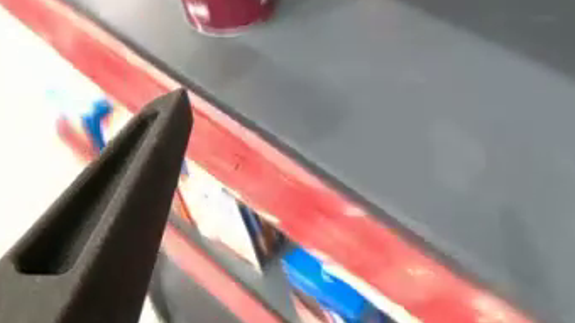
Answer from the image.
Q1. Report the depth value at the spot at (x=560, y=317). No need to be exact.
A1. 9 inches

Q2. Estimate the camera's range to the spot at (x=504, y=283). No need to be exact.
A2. 9 inches

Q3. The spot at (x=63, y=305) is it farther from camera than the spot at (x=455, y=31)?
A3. No

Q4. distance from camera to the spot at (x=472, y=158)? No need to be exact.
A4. 11 inches

